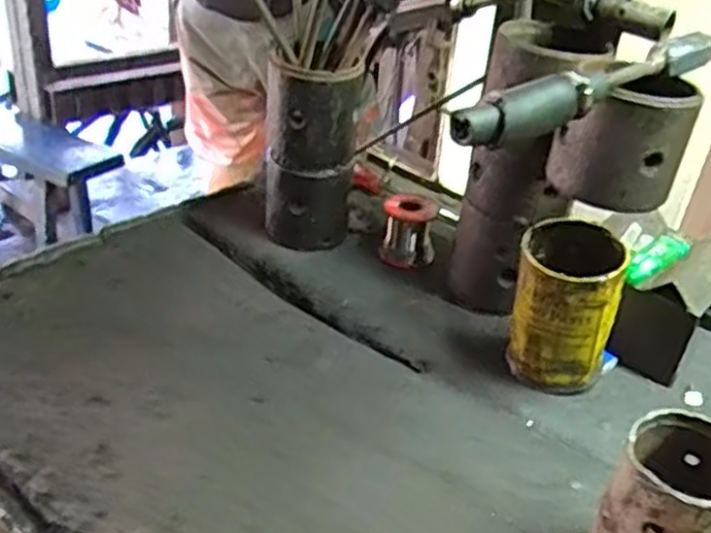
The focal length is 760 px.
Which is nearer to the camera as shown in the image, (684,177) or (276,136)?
(276,136)

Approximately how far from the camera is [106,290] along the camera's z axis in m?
0.657

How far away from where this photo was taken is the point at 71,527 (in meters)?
0.461

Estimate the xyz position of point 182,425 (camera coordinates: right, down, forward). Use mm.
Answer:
(-123, 114, 545)

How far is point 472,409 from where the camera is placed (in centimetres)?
57.4

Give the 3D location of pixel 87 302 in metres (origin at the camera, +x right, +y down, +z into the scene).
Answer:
(-0.222, 0.031, 0.650)

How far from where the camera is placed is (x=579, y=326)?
21.08 inches

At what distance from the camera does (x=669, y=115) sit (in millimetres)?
490

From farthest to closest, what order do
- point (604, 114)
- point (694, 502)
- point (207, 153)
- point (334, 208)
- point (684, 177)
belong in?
point (207, 153)
point (684, 177)
point (334, 208)
point (604, 114)
point (694, 502)

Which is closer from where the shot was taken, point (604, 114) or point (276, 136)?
point (604, 114)

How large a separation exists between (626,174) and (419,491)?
255 millimetres

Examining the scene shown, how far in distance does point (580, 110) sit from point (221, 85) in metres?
1.340

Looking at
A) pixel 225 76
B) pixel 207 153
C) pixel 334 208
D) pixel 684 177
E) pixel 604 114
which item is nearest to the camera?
pixel 604 114

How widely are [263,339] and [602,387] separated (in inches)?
10.86

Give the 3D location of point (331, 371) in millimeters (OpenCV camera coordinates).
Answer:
(-18, 84, 606)

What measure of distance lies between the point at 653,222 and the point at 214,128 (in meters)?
1.323

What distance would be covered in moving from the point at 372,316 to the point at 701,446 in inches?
12.31

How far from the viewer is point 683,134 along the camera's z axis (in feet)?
1.670

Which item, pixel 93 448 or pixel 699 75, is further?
pixel 699 75

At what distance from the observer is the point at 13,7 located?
8.625 ft

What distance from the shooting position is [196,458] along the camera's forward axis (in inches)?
20.32

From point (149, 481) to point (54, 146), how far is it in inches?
91.71

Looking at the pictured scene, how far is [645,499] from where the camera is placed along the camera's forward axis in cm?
37.7
